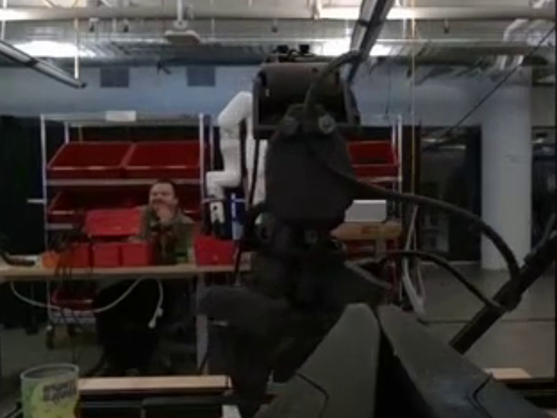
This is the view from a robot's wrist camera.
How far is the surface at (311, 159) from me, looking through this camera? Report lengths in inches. The surface at (311, 159) sits about 15 inches away.
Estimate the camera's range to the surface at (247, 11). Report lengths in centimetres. Maybe 415 centimetres.
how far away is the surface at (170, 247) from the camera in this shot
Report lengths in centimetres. I'd estimate 311 centimetres.
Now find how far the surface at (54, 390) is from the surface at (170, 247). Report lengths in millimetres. The distance is about 2435 millimetres.
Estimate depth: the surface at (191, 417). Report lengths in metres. The depth is 0.77 metres.
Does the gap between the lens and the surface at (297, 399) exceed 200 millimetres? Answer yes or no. no
